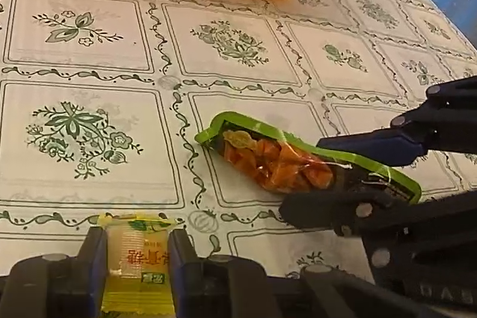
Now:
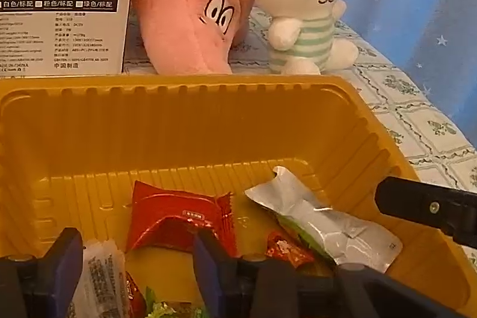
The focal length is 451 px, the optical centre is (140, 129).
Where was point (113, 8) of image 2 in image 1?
out of view
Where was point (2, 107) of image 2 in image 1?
out of view
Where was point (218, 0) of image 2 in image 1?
out of view
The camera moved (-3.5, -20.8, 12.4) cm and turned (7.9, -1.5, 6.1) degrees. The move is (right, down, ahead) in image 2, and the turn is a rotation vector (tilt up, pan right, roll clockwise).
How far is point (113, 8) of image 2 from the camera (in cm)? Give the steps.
In image 1: out of view, so can't triangulate
Estimated depth ~ 38.8 cm
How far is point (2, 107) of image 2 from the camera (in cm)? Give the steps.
In image 1: out of view, so can't triangulate
Estimated depth ~ 26.2 cm
